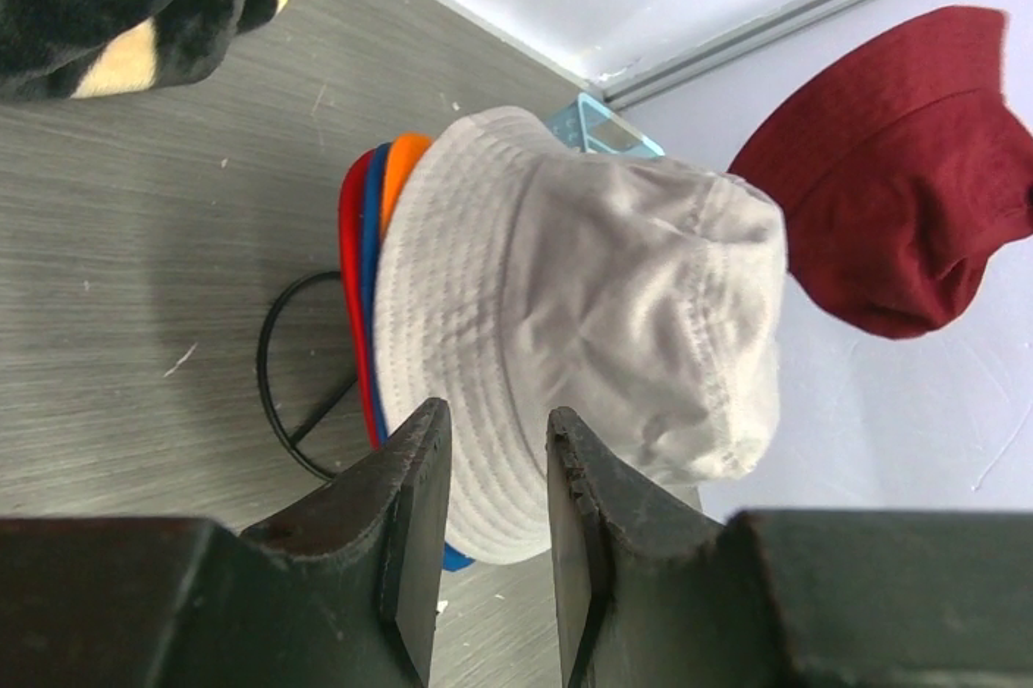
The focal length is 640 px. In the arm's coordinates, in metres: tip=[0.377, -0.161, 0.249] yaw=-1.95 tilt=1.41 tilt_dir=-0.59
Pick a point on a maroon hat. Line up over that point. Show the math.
Maroon hat: pixel (895, 159)
Where the gripper would land: (93, 514)
Gap right in the picture ≈ 0.274 m
Gap up in the picture ≈ 0.215 m
Picture right, in the arm's axes = (cos(yaw), sin(yaw)) = (cos(-1.95), sin(-1.95)) = (-0.370, -0.929)
Picture up, in the arm's axes = (-sin(yaw), cos(yaw)) = (0.929, -0.370)
Move = gap right × picture right + gap up × picture up = 0.274 × (-0.370, -0.929) + 0.215 × (0.929, -0.370) = (0.098, -0.334) m
Goal = tip + move = (0.377, -0.161) + (0.098, -0.334) = (0.475, -0.495) m
Length of the move = √(0.098² + (-0.334)²) = 0.348 m
Already lined up (within 0.02 m)? 0.348 ≥ 0.02, so no
